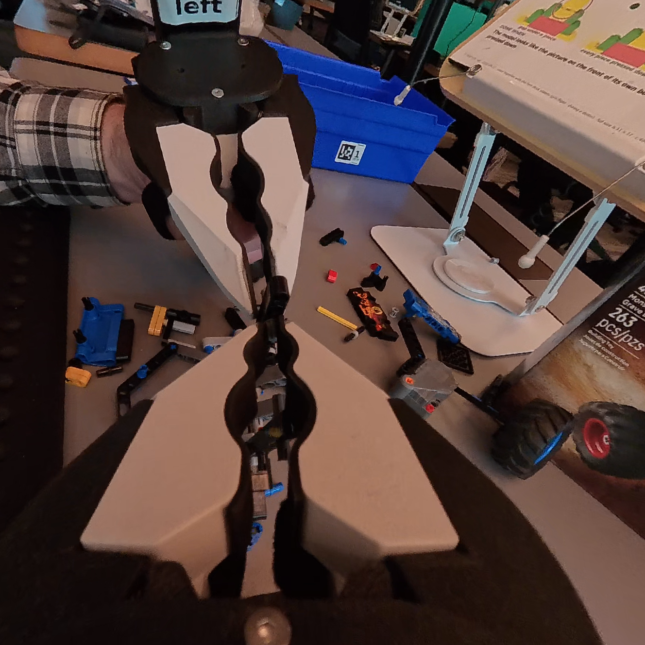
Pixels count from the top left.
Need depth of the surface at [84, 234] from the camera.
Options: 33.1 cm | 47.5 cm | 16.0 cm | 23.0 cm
33.1 cm
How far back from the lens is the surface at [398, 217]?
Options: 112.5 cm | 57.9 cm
57.9 cm
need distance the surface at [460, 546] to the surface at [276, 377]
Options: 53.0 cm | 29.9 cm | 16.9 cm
16.9 cm
